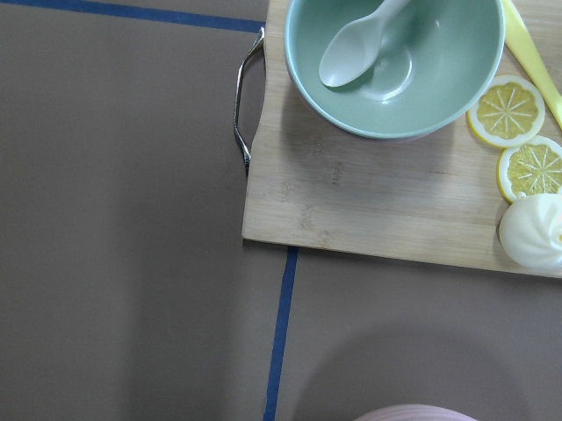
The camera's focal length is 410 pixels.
The spot at 414,19 or the spot at 21,240, farther from camera?
a: the spot at 21,240
b: the spot at 414,19
a
What distance separates the spot at 244,280 from the camera?
a: 0.179 m
b: 0.094 m
c: 0.049 m
d: 0.343 m
d
I want to know how far the spot at 294,108 is from the camera.
a: 0.331 m
b: 0.157 m
a
